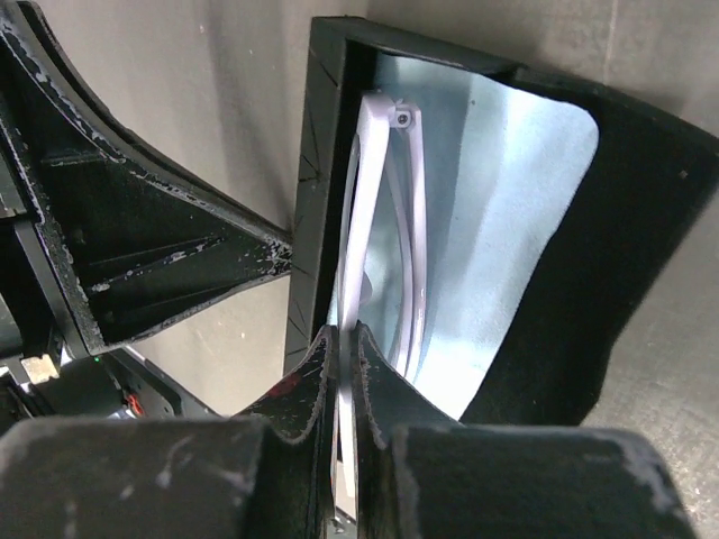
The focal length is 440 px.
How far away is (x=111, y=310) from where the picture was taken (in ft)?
0.479

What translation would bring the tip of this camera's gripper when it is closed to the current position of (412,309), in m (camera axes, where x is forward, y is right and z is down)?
(0.001, 0.022, -0.008)

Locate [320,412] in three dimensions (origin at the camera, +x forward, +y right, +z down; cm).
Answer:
(8.1, -0.7, 2.6)

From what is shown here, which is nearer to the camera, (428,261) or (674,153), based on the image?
(674,153)

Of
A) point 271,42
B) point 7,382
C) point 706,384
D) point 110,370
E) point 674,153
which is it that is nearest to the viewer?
point 674,153

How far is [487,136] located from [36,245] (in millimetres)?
127

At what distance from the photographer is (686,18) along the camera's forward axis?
0.298 ft

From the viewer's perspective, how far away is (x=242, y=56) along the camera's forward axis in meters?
0.168

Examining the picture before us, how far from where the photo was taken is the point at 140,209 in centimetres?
14.0

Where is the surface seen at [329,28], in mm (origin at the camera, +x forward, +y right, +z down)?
(107, -7, -60)

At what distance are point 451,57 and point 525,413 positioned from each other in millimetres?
114

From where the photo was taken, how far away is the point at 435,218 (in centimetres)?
14.1

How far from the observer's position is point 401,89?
125 millimetres

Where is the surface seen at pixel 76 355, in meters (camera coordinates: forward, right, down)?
(0.140, -0.091, 0.026)

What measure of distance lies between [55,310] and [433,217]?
11.9 cm

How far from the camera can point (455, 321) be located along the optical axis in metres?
0.153

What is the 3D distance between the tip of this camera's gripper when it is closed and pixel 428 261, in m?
0.036

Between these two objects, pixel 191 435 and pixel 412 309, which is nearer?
pixel 191 435

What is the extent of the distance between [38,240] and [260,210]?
93mm

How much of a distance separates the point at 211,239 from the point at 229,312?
0.350ft

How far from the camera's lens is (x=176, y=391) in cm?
36.2

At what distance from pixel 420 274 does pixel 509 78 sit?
0.063 meters

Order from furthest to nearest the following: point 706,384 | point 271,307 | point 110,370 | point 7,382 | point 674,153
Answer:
1. point 110,370
2. point 7,382
3. point 271,307
4. point 706,384
5. point 674,153

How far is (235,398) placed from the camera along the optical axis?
30.1 cm

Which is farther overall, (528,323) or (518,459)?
(528,323)

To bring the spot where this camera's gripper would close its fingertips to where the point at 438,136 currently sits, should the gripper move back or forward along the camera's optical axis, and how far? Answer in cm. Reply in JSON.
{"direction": "back", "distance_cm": 2.3}

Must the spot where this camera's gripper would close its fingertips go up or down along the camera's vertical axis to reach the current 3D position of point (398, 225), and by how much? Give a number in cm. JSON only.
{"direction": "up", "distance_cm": 3.6}
